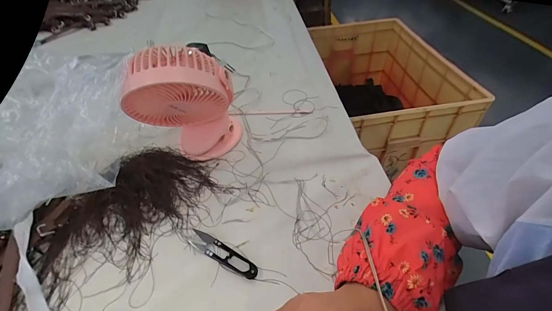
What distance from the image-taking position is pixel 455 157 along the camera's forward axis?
316 mm

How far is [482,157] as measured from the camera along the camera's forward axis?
0.881 feet

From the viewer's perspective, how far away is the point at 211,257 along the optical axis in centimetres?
35.6

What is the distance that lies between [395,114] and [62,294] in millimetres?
979

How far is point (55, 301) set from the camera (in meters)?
0.332

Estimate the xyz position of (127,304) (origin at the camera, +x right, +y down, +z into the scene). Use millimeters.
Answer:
(-168, 168, 326)

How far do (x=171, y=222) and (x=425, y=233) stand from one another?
12.33 inches

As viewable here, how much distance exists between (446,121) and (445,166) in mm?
860

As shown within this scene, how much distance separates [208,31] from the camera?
2.751ft

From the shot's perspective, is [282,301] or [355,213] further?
[355,213]

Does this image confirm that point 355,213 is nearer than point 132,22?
Yes

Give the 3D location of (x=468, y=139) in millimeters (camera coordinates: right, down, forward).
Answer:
(213, -18, 321)

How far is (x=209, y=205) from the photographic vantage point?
16.33 inches

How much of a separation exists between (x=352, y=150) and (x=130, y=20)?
2.663ft

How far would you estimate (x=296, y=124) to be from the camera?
0.518 metres

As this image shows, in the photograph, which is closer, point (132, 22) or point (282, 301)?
point (282, 301)

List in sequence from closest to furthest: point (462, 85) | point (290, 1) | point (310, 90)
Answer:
point (310, 90)
point (290, 1)
point (462, 85)

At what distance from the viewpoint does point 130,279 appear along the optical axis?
0.348m

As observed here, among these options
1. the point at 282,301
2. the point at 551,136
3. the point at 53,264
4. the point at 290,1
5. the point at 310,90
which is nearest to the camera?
the point at 551,136

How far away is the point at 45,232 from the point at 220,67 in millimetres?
309

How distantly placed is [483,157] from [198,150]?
15.39 inches

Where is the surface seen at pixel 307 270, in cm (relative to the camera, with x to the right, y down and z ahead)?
(3.8, 13.8, 34.7)

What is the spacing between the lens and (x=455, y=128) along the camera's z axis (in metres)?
1.085
